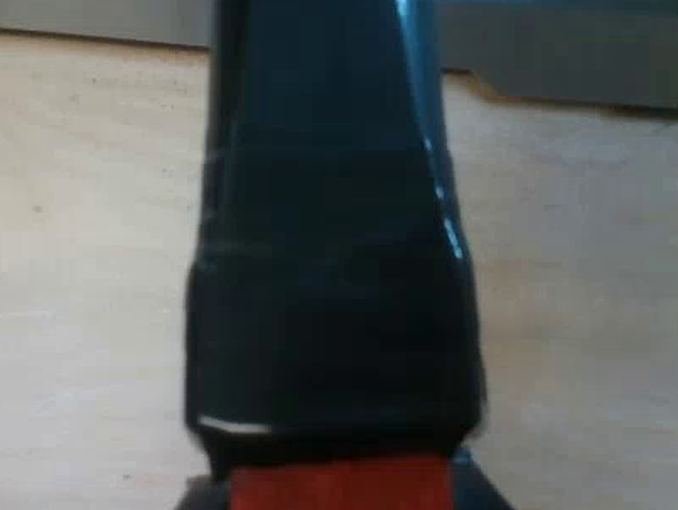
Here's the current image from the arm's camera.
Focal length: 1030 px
<question>Please tell me the depth of the handle seen at (324, 218) as seen from the camera. Answer in a sentence.</question>
<answer>The depth is 94 millimetres.</answer>
<question>Does the point at (528, 152) lie farther from the camera than the point at (322, 201)? Yes or no?</question>
<answer>yes</answer>
<question>The point at (660, 308) and the point at (371, 441): which is further from the camera? Answer in a sentence.</question>
<answer>It would be the point at (660, 308).</answer>
<question>I'd like to know which is nearer the camera: the point at (311, 188) or the point at (473, 173). Tell me briefly.</question>
<answer>Going with the point at (311, 188).</answer>
